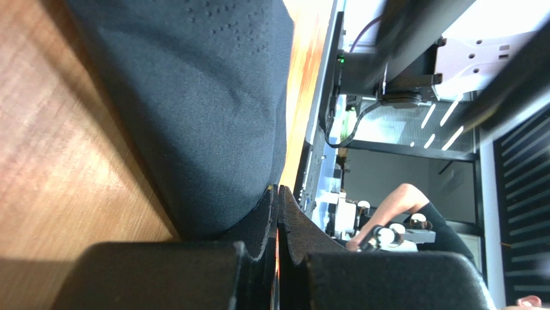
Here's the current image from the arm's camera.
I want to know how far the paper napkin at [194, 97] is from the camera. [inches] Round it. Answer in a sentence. The z-distance from the camera to the paper napkin at [194, 97] is 3 inches.
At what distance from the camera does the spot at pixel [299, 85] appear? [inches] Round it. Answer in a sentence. Judging by eye, the spot at pixel [299, 85] is 9 inches from the camera.
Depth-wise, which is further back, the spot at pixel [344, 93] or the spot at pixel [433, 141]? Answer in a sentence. Between the spot at pixel [344, 93] and the spot at pixel [433, 141], the more distant from the lens is the spot at pixel [433, 141].
